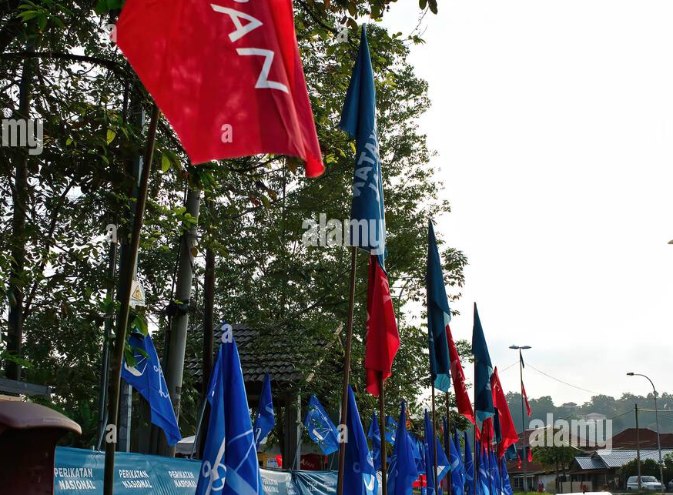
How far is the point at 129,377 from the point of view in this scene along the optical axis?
532 inches

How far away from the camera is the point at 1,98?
974cm

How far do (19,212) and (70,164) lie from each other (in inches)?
31.8

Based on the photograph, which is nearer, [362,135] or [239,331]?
[362,135]

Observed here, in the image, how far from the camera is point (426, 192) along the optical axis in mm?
27501

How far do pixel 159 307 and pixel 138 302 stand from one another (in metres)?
8.23

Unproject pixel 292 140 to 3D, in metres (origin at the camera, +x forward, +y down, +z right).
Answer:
(4.05, -0.49, -0.20)

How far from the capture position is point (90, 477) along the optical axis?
9.96 metres

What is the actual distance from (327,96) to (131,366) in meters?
9.99

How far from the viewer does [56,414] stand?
18.6 ft

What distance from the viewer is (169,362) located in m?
17.8

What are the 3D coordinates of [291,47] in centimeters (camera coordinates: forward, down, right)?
(436, -98, -22)

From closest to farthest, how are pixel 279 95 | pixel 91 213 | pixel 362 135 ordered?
pixel 279 95, pixel 362 135, pixel 91 213

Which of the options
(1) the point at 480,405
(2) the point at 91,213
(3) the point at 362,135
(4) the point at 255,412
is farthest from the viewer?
(4) the point at 255,412

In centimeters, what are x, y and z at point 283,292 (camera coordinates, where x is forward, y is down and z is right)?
(2485, 126, -149)

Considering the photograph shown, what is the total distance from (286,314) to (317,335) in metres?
1.74

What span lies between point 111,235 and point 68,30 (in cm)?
243

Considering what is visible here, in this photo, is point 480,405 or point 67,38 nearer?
point 67,38

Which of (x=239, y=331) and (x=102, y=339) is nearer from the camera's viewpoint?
(x=102, y=339)

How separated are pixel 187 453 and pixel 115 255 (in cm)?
665

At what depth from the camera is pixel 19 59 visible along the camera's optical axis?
9.72 meters

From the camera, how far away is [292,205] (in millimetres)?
23766

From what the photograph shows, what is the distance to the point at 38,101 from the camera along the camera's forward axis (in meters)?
10.2
